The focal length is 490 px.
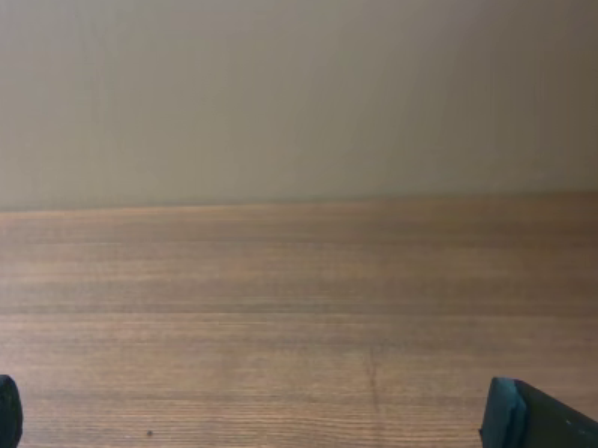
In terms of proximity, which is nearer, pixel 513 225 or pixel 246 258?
pixel 246 258

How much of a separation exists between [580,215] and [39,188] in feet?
2.195

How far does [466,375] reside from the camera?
35.7 centimetres

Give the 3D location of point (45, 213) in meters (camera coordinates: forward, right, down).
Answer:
(0.612, -0.332, -0.014)

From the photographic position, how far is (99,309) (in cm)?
42.8

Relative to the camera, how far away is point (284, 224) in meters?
0.575

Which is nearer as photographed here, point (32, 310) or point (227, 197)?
point (32, 310)

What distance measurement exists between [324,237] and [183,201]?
20.4 cm

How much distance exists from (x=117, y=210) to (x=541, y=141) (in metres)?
0.540

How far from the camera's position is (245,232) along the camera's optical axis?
0.557 m

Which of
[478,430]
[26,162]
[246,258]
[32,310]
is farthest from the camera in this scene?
[26,162]

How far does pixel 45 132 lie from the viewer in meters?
0.581

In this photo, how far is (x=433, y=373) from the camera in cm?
35.9

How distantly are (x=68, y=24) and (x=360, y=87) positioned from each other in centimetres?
34.1

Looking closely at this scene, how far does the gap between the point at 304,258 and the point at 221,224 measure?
0.127 metres

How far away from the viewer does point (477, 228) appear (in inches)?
22.08

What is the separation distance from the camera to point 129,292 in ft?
1.483

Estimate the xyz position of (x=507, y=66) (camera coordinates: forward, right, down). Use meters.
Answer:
(0.575, 0.238, -0.181)

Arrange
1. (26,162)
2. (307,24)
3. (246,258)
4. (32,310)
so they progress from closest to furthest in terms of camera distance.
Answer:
(32,310)
(246,258)
(307,24)
(26,162)

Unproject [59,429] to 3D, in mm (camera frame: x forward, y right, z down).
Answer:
(309, -159, 136)

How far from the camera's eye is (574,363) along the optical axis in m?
0.367

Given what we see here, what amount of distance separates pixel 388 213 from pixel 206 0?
1.052 feet
